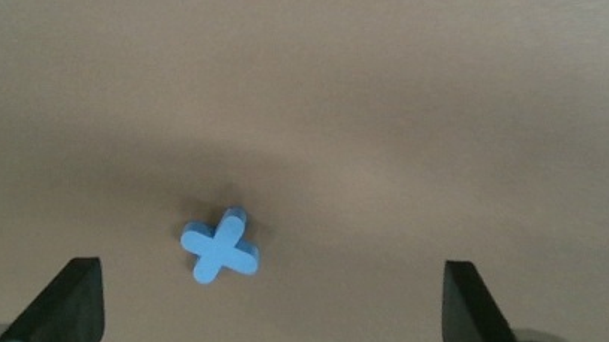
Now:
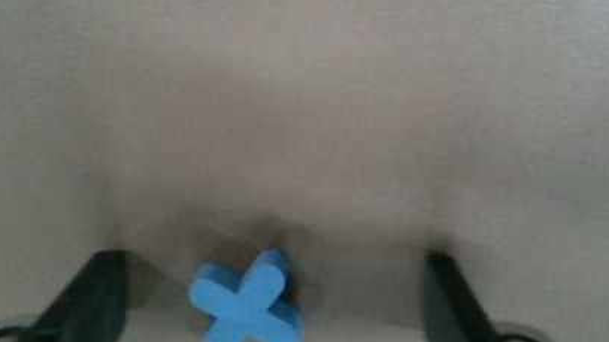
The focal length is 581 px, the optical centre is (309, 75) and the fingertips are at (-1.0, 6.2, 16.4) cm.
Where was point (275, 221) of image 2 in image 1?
[234, 188]
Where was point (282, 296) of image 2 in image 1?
[244, 237]
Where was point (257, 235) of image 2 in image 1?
[222, 197]
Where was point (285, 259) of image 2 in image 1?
[244, 212]
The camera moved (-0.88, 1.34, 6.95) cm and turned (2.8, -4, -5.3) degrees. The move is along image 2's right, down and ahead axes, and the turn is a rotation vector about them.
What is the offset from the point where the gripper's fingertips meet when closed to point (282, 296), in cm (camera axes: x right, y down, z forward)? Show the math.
Match in image 1: (244, 237)
Lens distortion: small
Corrected for the turn = (244, 237) rotated by (-2.8, 4, 5.3) degrees = (268, 262)
Parallax in y = 262 - 296 = -34 px
Pixels from centre = 262 - 75 = 187 px
Depth = (focal length × move down - pixels from centre × move ahead) / parallax = (581 × 1.34 - 187 × 6.95) / (-34) = (778.54 - 1299.65) / (-34) = -521.11 / (-34) = 15.3 cm
Right of the camera = (x - centre x) × depth / focal length = (282 - 309) × 15.3 / 581 = -0.7 cm
Down from the camera = (y - centre y) × depth / focal length = (296 - 75) × 15.3 / 581 = 5.8 cm
Offset = (right, down, depth) - fingertips = (-0.7, 5.8, 15.3) - (-1.0, 6.2, 16.4) = (0.3, -0.4, -1.1) cm
Would the fingertips close on that exact spot? yes
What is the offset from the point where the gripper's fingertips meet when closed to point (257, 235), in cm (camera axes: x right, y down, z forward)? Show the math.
Match in image 1: (222, 197)
Lens distortion: small
Corrected for the turn = (222, 197) rotated by (-2.8, 4, 5.3) degrees = (250, 219)
Parallax in y = 219 - 235 = -16 px
Pixels from centre = 219 - 75 = 144 px
Depth = (focal length × move down - pixels from centre × move ahead) / parallax = (581 × 1.34 - 144 × 6.95) / (-16) = (778.54 - 1000.8) / (-16) = -222.26 / (-16) = 13.9 cm
Right of the camera = (x - centre x) × depth / focal length = (257 - 309) × 13.9 / 581 = -1.2 cm
Down from the camera = (y - centre y) × depth / focal length = (235 - 75) × 13.9 / 581 = 3.8 cm
Offset = (right, down, depth) - fingertips = (-1.2, 3.8, 13.9) - (-1.0, 6.2, 16.4) = (-0.2, -2.4, -2.5) cm
Would the fingertips close on that exact spot? no
